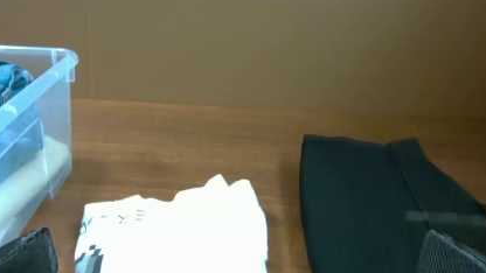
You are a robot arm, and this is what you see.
Input: Relative to my gripper, is the container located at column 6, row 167 on the left or the right?
Output: left
Input: What's the left-right separation from the fingertips to the black garment located at column 380, row 197? Report lengths in centimetres. Positive means right.
Output: 13
Input: Depth to the container, please. Report lengths in centimetres.
Output: 29
Input: I need the approach-axis distance from the fingertips to the black garment located at column 380, row 197. Report lengths in centimetres.
Output: 22
